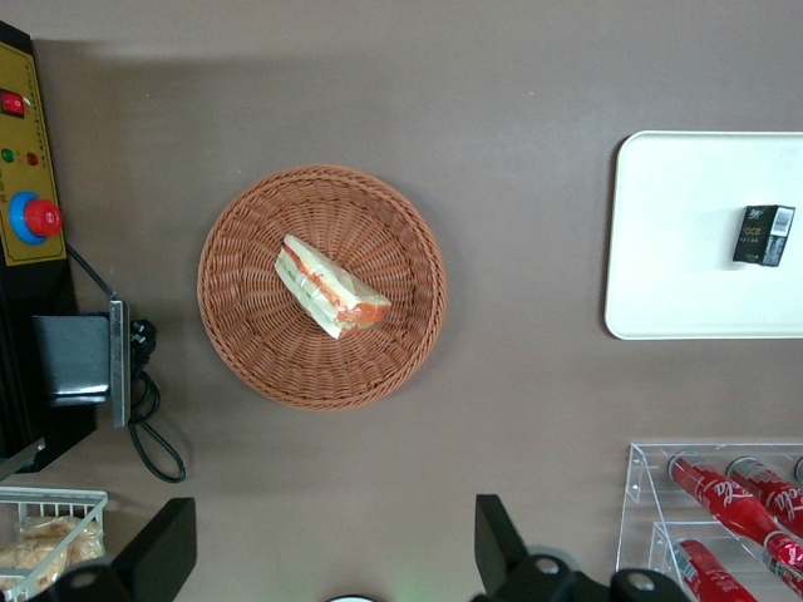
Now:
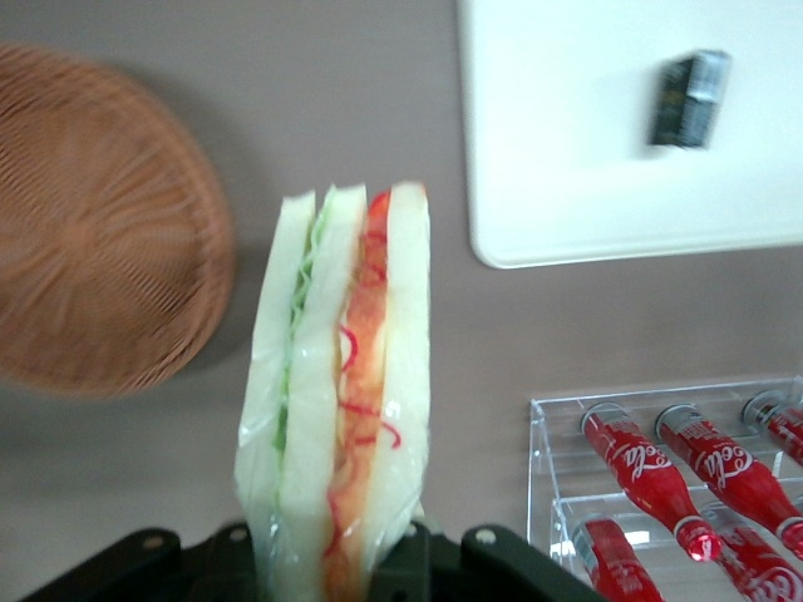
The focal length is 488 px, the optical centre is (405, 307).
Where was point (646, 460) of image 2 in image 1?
[734, 491]
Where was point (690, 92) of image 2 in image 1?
[772, 231]
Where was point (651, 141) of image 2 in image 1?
[733, 258]
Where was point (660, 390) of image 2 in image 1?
[731, 444]
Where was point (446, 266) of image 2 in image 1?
[581, 333]
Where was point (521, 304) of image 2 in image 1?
[632, 366]
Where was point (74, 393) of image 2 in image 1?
[309, 403]
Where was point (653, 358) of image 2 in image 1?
[726, 417]
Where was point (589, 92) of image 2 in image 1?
[694, 222]
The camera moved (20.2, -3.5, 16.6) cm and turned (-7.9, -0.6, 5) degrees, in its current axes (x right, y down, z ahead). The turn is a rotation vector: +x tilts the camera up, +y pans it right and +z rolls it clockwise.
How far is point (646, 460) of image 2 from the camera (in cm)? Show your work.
Same point in image 1: (734, 491)
Lens distortion: small
Corrected for the turn = (734, 491) rotated by (7.9, 0.6, -5) degrees = (741, 390)
Parallax in x = 741 - 646 = 95 px
Pixels from centre = 741 - 405 = 336 px
Depth = (focal length * move right - pixels from centre * move ahead) / parallax = (488 * 20.2 - 336 * 16.6) / 95 = (9857.6 - 5577.6) / 95 = 4280 / 95 = 45.1 cm
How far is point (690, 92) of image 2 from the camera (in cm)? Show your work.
Same point in image 1: (772, 231)
Lens distortion: small
Corrected for the turn = (772, 231) rotated by (7.9, 0.6, -5) degrees = (782, 125)
Parallax in x = 782 - 690 = 92 px
Pixels from centre = 782 - 405 = 377 px
Depth = (focal length * move right - pixels from centre * move ahead) / parallax = (488 * 20.2 - 377 * 16.6) / 92 = (9857.6 - 6258.2) / 92 = 3599.4 / 92 = 39.1 cm
